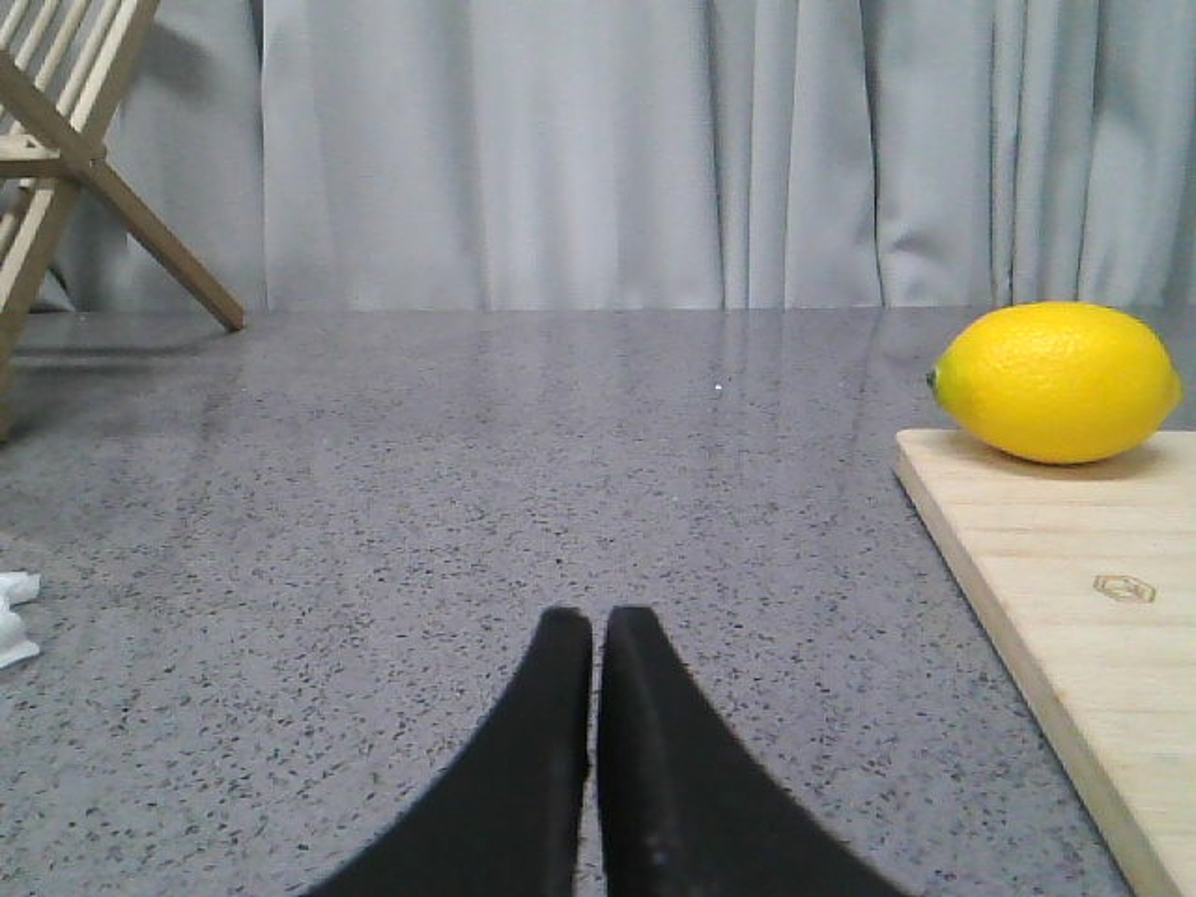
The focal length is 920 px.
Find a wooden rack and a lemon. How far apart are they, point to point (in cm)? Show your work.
Wooden rack: at (75, 131), depth ≈ 50.2 cm
Lemon: at (1060, 384), depth ≈ 34.4 cm
Offset in the image plane ≈ 47.5 cm
Depth offset = 50.2 - 34.4 = 15.8 cm
Total distance = √(offset in the image plane² + depth offset²) = √(47.5² + 15.8²) = 50.1 cm
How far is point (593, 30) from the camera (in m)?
0.667
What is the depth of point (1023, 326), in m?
0.359
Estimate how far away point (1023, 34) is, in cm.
63.8
